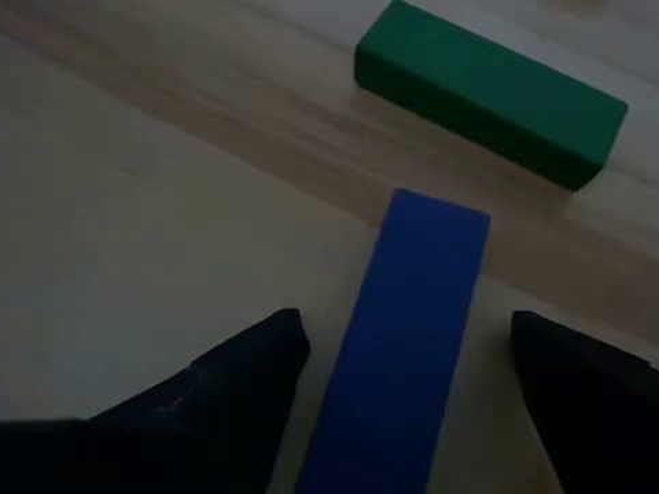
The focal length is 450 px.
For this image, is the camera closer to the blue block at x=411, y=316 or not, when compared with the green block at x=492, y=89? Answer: Yes.
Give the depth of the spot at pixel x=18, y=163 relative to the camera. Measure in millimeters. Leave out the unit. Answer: 118
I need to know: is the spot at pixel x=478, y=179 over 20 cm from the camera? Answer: No.
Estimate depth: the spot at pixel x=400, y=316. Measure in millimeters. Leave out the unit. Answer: 87
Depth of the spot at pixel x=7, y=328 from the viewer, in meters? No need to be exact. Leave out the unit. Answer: 0.10
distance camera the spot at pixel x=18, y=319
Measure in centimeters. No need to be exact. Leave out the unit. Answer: 10
